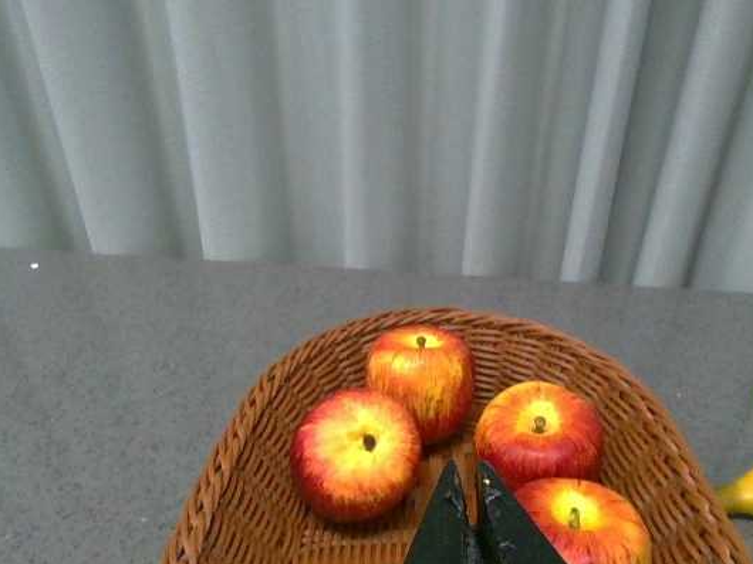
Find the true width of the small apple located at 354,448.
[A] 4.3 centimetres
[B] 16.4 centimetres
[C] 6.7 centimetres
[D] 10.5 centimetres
[C] 6.7 centimetres
